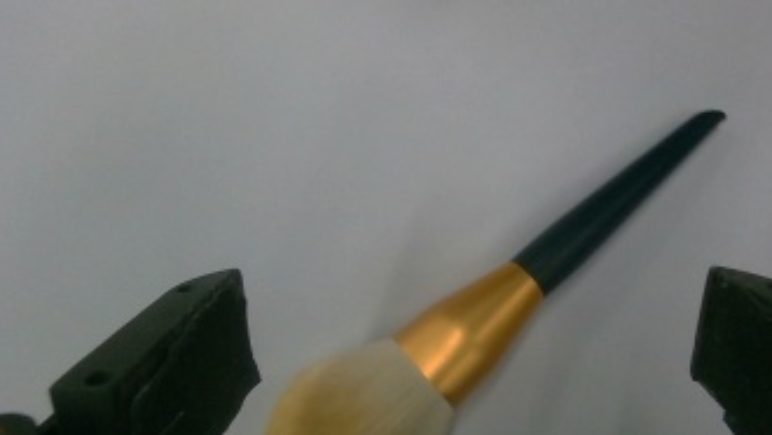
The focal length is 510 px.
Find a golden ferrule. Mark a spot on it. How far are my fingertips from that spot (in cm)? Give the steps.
Where the fingertips would meet: pixel (462, 291), depth ≈ 11.4 cm
Golden ferrule: pixel (457, 337), depth ≈ 15.2 cm
Ahead = object depth - fingertip depth = 15.2 - 11.4 = 3.8 cm
Right of the fingertips ≈ 0.2 cm
Down from the fingertips ≈ 1.6 cm
Total distance = √(ahead² + right² + down²) = √(3.8² + 0.2² + 1.6²) = 4.1 cm
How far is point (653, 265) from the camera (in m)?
0.177
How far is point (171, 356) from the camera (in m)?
0.071
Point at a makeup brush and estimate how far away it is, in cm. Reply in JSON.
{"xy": [359, 426], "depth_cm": 13.5}
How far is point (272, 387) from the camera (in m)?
0.169
